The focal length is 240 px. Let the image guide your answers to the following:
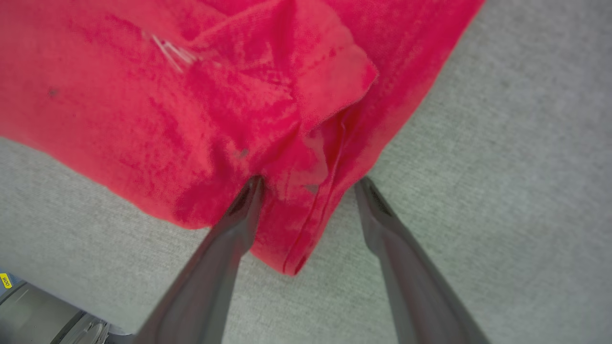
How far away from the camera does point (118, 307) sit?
0.13 meters

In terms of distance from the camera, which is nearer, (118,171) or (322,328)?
(118,171)

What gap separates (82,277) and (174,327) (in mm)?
129

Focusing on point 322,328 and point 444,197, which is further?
point 322,328

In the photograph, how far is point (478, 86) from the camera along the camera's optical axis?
84mm

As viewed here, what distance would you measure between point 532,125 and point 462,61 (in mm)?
39

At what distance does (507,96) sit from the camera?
84 millimetres

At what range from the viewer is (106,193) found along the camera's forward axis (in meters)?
0.11

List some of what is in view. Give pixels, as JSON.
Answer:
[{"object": "short pale thread", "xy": [172, 50]}]

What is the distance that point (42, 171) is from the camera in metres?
0.11

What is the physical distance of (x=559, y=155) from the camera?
90 millimetres

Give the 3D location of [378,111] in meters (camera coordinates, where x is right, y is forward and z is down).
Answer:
(0.027, 0.086, -0.021)

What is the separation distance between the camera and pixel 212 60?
8.4 centimetres

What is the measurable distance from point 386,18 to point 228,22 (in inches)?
2.04

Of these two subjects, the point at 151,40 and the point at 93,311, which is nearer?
the point at 151,40

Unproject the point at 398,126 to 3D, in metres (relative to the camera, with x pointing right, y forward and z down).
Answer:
(0.035, 0.087, -0.015)

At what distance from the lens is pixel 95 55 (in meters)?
0.09
